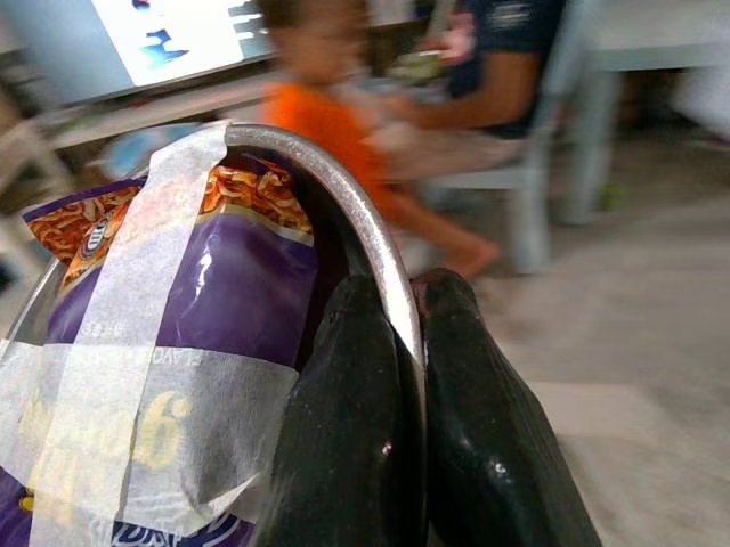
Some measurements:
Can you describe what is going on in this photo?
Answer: A black gripper is holding the metal rim of a round container that has a shiny packet with strips of pale tape across it. Behind it, a child in orange is close to a seated person in dark clothing. A lit screen is visible in the upper left.
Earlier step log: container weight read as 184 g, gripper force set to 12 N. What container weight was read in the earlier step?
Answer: The container weight was read as 184 g.
Which lies at the greater depth: the purple snack packet located at [217, 296] or the spot at pixel [532, 81]? Answer in a sentence.
Answer: That would be the spot at pixel [532, 81].
Of the spot at pixel [98, 433] and the spot at pixel [32, 358], which has the smaller depth? Tell me briefly.
Answer: Closer: the spot at pixel [98, 433]
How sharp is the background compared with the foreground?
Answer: The background is much blurrier.
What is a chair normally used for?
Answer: A chair is normally used for sitting on.
